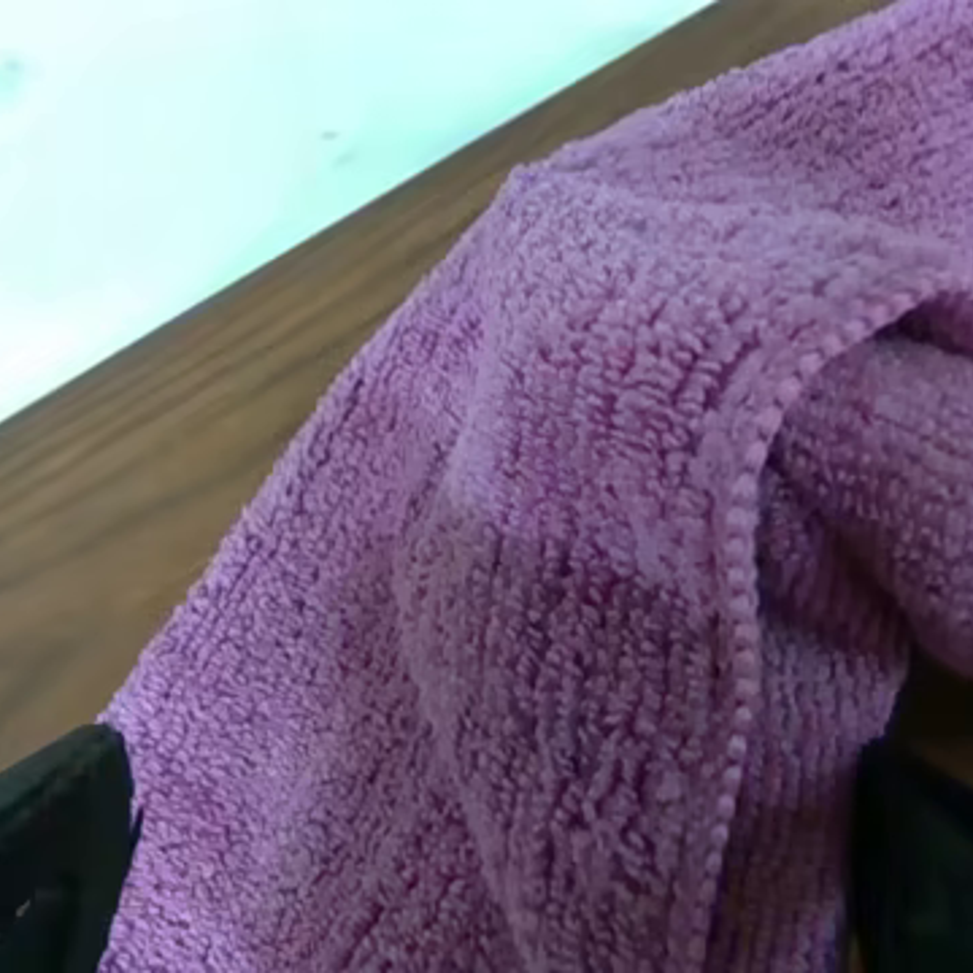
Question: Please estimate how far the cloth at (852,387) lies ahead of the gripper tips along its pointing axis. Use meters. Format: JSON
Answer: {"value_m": 0.010}

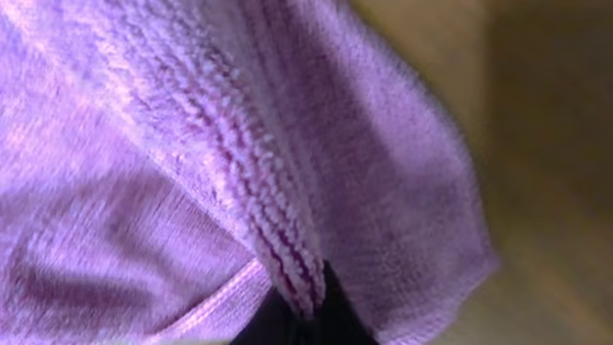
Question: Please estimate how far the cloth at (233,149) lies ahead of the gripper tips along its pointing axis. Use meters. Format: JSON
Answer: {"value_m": 0.020}

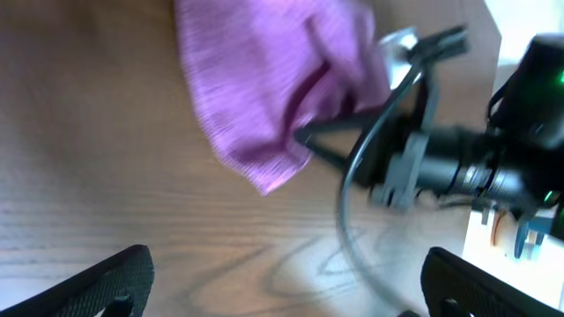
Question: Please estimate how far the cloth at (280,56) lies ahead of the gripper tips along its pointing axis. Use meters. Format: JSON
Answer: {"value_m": 0.212}

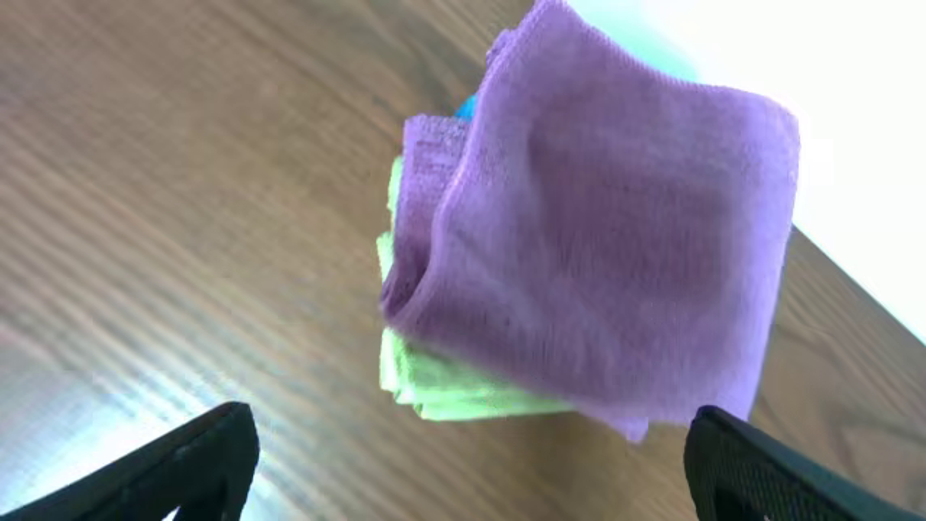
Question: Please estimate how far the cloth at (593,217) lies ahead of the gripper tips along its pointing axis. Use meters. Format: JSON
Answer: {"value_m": 0.086}

